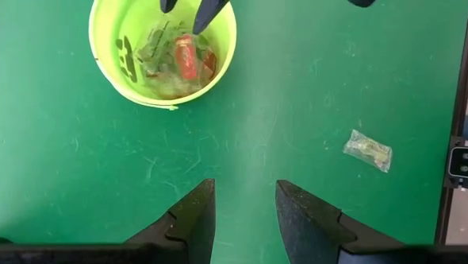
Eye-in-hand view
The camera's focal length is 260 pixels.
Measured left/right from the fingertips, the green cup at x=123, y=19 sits 13cm left.
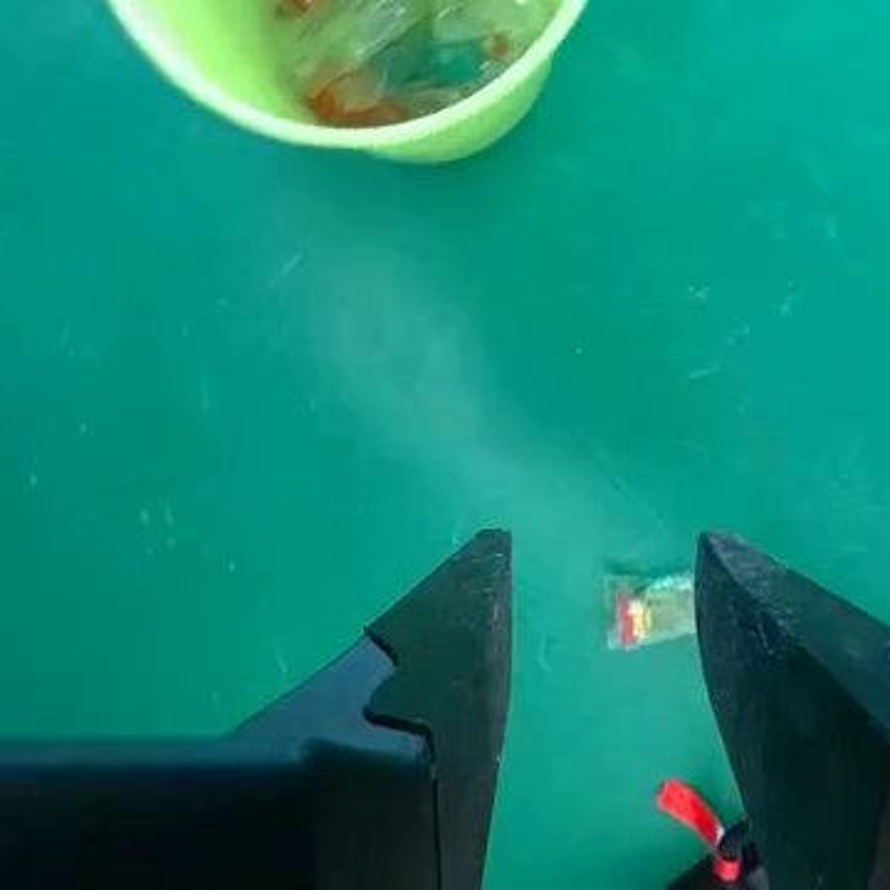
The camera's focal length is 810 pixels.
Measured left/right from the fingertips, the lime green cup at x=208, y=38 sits 12cm left.
